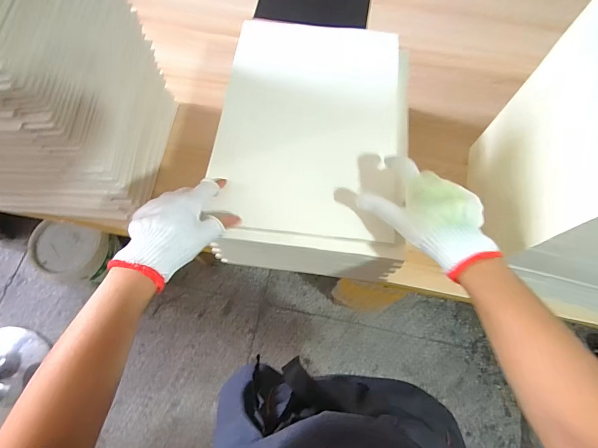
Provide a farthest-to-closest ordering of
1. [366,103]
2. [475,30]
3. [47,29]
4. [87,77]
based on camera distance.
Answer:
[475,30] > [366,103] > [87,77] > [47,29]

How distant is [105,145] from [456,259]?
1.482ft

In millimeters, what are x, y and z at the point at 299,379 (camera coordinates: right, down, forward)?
(0, 206, 461)

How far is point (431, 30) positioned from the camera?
911 mm

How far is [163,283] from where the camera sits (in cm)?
36.0

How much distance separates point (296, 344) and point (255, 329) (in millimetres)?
164

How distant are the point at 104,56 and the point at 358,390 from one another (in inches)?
22.02

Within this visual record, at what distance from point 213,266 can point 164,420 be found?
54.7 centimetres

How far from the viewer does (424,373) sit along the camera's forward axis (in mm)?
1263

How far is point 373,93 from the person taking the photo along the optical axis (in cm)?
54.8

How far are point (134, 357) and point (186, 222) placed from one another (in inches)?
42.46

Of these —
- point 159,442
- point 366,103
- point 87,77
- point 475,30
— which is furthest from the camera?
point 159,442

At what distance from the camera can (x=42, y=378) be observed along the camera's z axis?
313 millimetres

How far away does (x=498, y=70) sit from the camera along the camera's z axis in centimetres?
76.0

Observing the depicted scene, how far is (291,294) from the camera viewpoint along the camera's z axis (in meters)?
1.36

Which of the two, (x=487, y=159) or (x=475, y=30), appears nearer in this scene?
(x=487, y=159)

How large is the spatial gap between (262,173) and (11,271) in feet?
4.70

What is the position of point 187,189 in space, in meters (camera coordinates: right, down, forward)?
(-0.138, -0.043, 0.435)

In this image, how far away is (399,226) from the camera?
40.0cm

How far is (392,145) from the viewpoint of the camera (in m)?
0.51

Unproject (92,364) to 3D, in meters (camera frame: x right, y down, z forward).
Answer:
(-0.190, 0.130, 0.322)

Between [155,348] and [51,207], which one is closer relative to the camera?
[51,207]

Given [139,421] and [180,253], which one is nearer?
[180,253]
